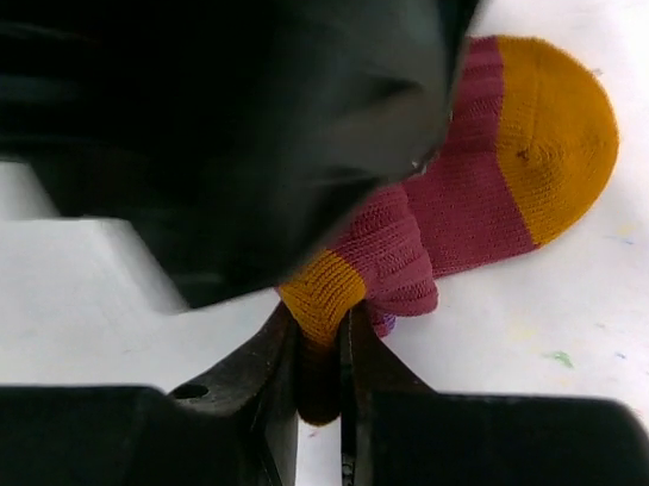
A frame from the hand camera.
I'd like the distance from the camera to the spot at [355, 248]. In meters, please. Number only.
Answer:
0.12
what's the gap in depth from the spot at [270, 267] to the spot at [592, 1]
In meters, please. Number only.
Answer:
0.09
am i right that the spot at [419, 224] is further from camera than the spot at [1, 259]
(yes/no)
Answer:
No
does the camera sit more than 0.076 m from the spot at [31, 238]
(yes/no)
Answer:
Yes
Depth of the spot at [23, 245] from the viewer, in meters? Number only.
Answer:
0.18
